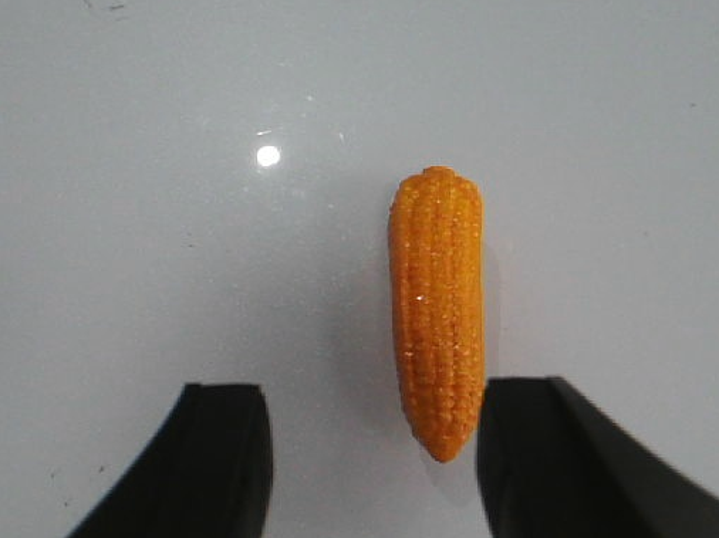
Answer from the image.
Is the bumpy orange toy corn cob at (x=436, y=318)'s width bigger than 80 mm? no
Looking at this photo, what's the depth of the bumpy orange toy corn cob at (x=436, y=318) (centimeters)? 31.0
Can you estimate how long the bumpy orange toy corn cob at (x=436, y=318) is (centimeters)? 13.7
